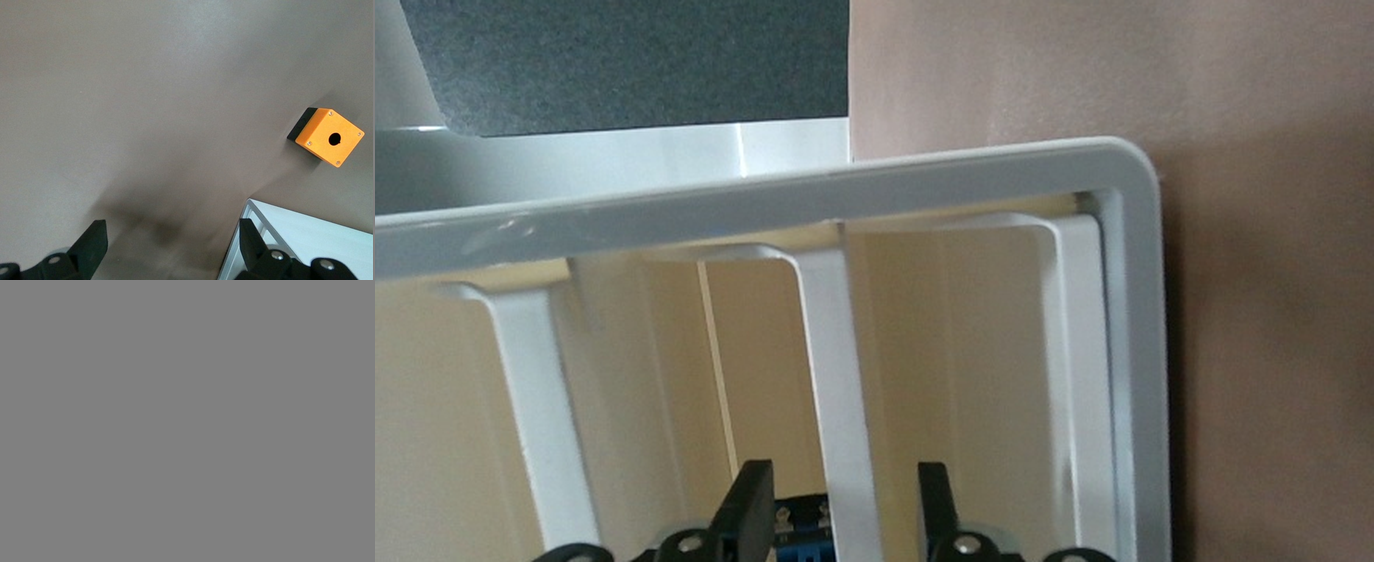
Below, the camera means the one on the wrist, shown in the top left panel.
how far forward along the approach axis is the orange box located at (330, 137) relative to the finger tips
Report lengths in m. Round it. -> 0.21 meters.
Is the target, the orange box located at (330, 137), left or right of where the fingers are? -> Right, I think.
